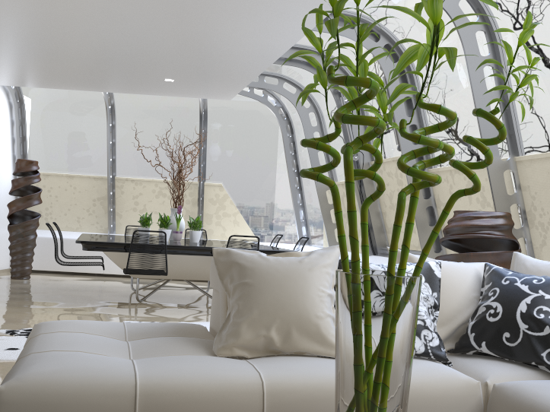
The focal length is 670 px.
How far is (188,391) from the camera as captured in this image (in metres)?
2.40

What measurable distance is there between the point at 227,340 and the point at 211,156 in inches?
356

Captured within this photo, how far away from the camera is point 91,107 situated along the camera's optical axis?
11520mm

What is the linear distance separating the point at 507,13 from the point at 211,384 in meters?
4.23

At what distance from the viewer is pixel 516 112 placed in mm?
5581

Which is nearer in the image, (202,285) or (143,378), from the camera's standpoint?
(143,378)

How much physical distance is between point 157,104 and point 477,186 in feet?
34.1

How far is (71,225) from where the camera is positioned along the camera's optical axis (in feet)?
39.4

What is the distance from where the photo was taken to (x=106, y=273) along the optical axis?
37.8 feet

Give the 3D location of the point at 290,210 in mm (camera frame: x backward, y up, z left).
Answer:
(-11980, -76, -286)

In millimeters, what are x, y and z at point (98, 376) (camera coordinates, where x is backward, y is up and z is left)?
(-2375, -601, 620)

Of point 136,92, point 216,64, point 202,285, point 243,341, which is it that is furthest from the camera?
point 202,285

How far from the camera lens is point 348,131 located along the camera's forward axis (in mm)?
8453

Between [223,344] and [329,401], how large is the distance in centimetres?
57

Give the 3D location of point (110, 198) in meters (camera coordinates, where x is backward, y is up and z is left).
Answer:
(-11.76, 0.12, 2.84)

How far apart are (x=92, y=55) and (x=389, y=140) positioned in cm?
363

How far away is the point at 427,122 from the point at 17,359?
528 cm

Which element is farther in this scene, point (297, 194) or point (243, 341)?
point (297, 194)

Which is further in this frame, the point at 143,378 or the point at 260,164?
the point at 260,164

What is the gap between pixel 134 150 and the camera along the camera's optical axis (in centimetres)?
1173

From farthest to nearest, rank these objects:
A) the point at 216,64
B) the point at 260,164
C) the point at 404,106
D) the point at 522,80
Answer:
the point at 260,164 > the point at 216,64 > the point at 404,106 > the point at 522,80

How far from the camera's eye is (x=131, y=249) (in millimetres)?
7033

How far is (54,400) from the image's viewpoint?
89.4 inches
